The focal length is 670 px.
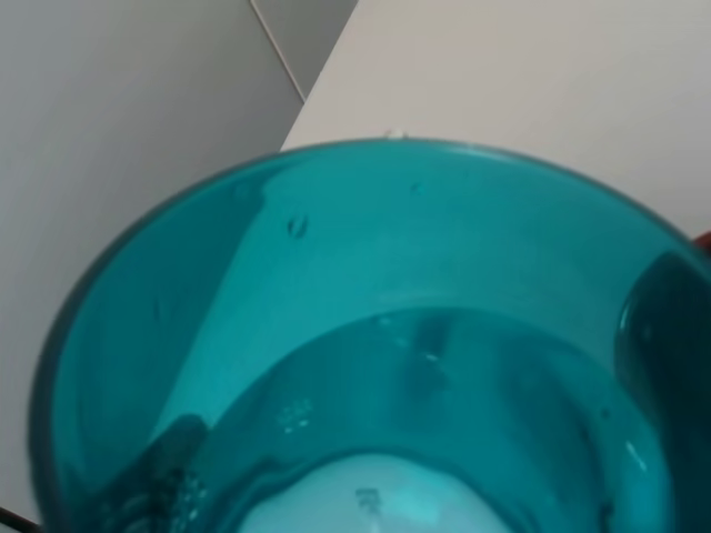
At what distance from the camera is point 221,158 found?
0.559 m
